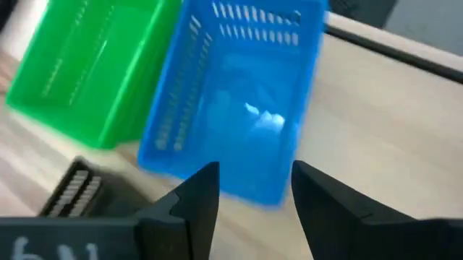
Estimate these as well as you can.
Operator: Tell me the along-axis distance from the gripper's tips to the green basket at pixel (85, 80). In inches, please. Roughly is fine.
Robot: 7 inches
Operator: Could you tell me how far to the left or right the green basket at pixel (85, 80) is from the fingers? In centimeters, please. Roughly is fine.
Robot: left 18 centimeters
